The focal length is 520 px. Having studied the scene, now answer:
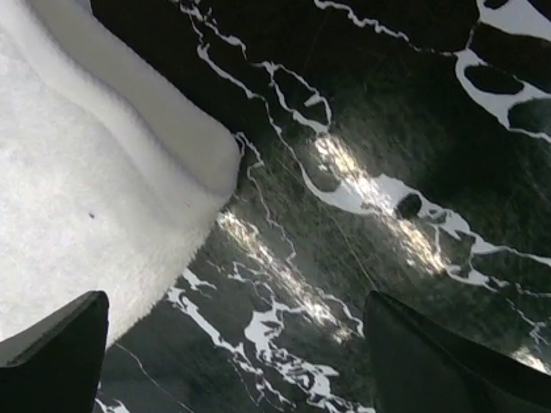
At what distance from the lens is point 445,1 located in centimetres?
13.0

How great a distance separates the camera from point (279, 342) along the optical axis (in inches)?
8.38

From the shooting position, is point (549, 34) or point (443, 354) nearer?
point (443, 354)

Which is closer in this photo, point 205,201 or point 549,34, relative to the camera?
point 549,34

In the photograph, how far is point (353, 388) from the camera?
21.3 centimetres

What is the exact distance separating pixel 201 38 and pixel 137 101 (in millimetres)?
27

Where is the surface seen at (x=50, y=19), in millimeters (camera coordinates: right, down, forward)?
(-68, -57, 154)

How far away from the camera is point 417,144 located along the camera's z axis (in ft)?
0.492

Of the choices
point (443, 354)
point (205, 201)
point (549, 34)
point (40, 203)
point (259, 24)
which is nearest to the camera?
point (443, 354)

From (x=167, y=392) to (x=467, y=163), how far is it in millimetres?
194

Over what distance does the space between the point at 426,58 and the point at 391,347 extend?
74 millimetres

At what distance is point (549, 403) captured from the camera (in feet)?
0.236

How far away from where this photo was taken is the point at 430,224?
162mm

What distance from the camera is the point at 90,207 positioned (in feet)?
0.637

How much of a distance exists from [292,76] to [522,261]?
88mm

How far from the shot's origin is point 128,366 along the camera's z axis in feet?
0.863

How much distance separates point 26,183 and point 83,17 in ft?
0.247

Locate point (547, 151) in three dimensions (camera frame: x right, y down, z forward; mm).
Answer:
(71, -14, 140)

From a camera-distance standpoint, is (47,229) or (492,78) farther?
(47,229)

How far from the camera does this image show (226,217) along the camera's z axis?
187mm

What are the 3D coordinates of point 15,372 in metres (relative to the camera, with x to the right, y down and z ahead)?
(-0.045, 0.029, 0.085)

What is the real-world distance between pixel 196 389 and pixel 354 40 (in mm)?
186

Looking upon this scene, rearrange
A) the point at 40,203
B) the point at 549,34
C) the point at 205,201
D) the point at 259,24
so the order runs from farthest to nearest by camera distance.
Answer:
the point at 40,203 → the point at 205,201 → the point at 259,24 → the point at 549,34
